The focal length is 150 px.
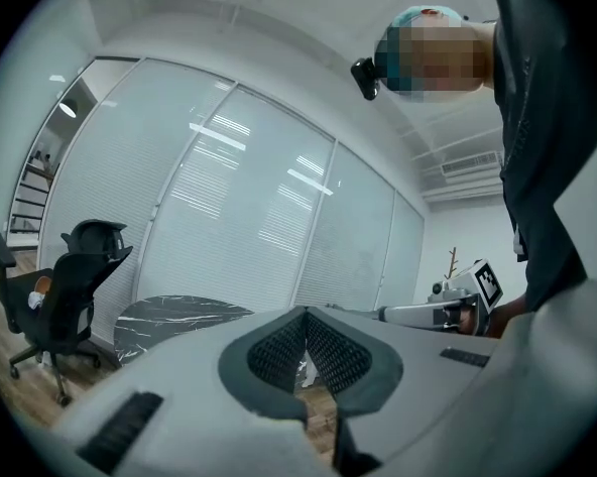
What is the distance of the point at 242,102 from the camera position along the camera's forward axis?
0.919m

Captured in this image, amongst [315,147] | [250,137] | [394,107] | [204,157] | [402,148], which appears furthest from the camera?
[402,148]

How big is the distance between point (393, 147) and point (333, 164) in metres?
1.142

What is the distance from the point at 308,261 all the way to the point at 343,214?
1.678ft

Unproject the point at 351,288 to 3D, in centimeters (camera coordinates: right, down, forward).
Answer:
(47.8, 46.3, 130.7)

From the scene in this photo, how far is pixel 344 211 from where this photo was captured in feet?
4.162

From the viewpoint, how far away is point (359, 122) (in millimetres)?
1357

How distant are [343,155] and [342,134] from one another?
235 mm

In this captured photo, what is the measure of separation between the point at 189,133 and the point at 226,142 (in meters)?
0.279

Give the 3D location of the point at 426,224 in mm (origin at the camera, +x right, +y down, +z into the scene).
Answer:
(1971, -206, 1925)

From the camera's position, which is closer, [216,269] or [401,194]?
[216,269]

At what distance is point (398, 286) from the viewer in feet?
5.293

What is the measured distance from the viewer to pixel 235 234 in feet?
3.083

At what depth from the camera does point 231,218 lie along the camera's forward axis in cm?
92.9

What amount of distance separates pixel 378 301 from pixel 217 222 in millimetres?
1674

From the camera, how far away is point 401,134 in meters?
1.606

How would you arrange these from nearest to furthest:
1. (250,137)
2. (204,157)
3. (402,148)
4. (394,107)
(204,157) → (250,137) → (394,107) → (402,148)

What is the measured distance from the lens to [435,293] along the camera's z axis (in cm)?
18.1

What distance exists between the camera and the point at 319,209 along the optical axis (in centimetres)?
117.0

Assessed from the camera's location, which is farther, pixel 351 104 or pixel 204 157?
pixel 351 104

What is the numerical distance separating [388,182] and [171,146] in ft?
6.637

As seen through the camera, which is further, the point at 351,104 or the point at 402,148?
the point at 402,148

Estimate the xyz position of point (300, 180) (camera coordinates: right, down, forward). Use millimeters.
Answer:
(10, -448, 1115)
